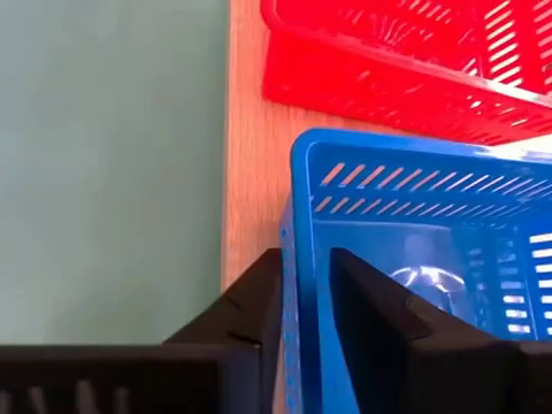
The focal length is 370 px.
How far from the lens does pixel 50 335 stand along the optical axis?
0.145 metres

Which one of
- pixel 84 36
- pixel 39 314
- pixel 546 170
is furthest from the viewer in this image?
pixel 84 36

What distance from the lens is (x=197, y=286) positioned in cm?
16.5

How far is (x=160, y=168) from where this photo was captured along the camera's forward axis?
0.170m

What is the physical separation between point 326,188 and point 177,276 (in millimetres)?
80

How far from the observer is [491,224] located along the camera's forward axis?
0.581ft

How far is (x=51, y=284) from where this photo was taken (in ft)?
0.486

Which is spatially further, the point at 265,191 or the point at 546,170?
the point at 265,191

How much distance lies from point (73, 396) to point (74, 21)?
185 mm

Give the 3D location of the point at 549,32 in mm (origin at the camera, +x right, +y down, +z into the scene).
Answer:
(137, -87, 186)

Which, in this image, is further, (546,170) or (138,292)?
(138,292)

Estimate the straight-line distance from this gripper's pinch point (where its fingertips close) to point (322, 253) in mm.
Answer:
41

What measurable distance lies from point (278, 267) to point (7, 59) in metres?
0.154

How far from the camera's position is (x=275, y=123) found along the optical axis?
0.525ft

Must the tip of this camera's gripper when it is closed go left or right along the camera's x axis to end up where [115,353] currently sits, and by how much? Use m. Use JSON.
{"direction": "left", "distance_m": 0.027}

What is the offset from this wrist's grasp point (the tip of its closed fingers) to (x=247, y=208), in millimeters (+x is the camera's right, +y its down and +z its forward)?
(-22, -17, 37)

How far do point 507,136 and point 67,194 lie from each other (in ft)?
0.667

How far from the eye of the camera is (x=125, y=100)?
172 millimetres

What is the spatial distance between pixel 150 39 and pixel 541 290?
0.219 meters

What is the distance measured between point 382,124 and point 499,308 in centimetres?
10.0

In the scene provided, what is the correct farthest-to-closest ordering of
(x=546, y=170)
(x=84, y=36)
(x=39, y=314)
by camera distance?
(x=84, y=36)
(x=39, y=314)
(x=546, y=170)

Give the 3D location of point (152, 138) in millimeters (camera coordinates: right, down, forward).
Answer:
(-56, -31, 172)

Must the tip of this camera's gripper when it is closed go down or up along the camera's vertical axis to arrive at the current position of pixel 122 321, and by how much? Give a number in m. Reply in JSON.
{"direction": "down", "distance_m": 0.029}

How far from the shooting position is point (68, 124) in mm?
162

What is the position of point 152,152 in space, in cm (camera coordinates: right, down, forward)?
(-5.6, -2.5, 17.1)

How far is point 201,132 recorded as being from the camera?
0.180m
